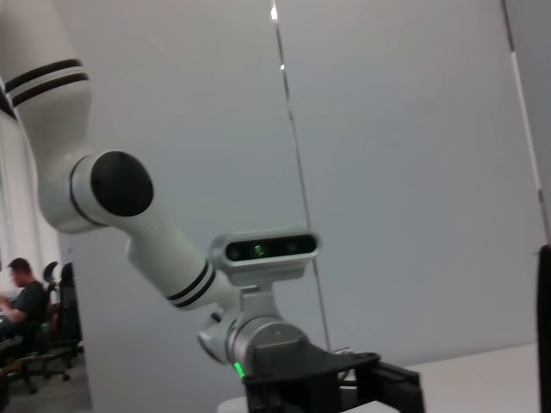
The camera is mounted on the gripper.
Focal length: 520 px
Input: Camera-to-seated person range? If it isn't there, say "NOT_FOUND".
Output: Roughly 403.3 centimeters.
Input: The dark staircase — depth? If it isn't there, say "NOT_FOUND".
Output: NOT_FOUND
